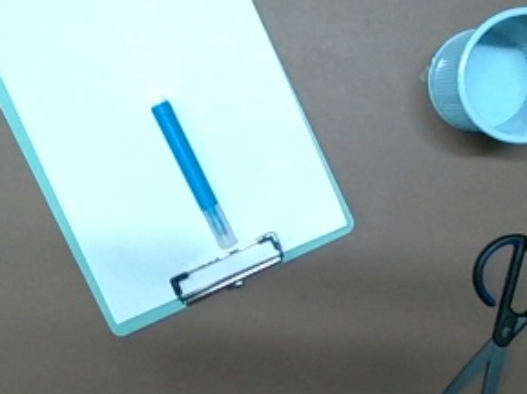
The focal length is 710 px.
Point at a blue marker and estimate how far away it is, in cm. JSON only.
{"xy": [163, 112], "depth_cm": 56.3}
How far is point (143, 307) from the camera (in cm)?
58.8
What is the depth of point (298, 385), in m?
0.59
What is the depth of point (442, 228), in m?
0.57
